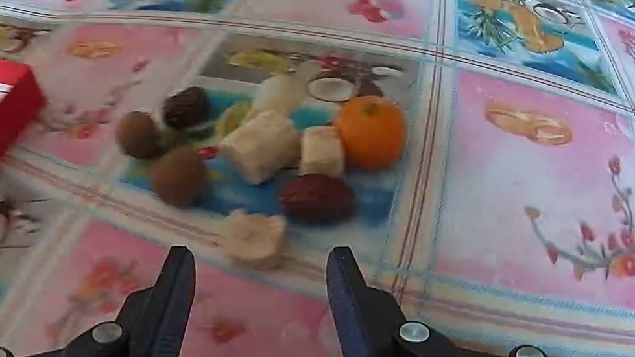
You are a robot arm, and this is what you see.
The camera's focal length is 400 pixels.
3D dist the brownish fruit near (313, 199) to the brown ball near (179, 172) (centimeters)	5.4
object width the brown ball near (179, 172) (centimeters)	2.4
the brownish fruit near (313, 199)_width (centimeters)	1.9
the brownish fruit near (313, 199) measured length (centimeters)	2.9
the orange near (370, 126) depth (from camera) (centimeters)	15.3
